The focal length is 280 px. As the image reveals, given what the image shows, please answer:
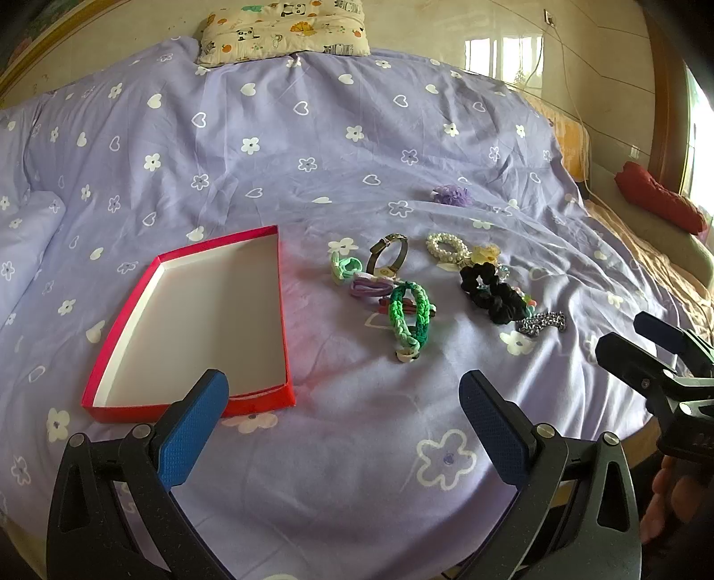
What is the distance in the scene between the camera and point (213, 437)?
0.154 metres

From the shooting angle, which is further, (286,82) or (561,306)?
(286,82)

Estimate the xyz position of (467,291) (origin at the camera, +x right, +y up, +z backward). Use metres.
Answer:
(0.138, 0.003, -0.287)

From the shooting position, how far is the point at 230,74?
459 mm

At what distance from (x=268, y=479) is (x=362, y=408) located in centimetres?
8.3

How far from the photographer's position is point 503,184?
1.935 ft

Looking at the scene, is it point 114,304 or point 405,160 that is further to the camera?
point 405,160

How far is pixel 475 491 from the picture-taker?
125mm

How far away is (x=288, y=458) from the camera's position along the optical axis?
14.3cm

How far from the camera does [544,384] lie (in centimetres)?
17.8

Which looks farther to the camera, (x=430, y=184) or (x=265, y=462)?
(x=430, y=184)

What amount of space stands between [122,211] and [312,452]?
2.125ft

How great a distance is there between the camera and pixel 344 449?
0.491 feet

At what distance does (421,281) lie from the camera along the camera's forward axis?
1.041 ft

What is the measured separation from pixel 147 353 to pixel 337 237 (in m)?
0.297

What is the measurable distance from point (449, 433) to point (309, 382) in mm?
114

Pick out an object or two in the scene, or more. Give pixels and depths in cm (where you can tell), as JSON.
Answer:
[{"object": "patterned pillow", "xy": [285, 29]}, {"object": "black scrunchie", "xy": [491, 292], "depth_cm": 27.1}, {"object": "metal chain", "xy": [541, 321]}, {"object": "green braided bracelet", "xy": [408, 314]}, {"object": "pearl bracelet", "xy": [446, 246]}, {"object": "red cushion", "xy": [660, 203]}]

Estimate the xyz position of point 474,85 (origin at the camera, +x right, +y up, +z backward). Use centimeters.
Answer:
(39.0, 62.4, -57.9)
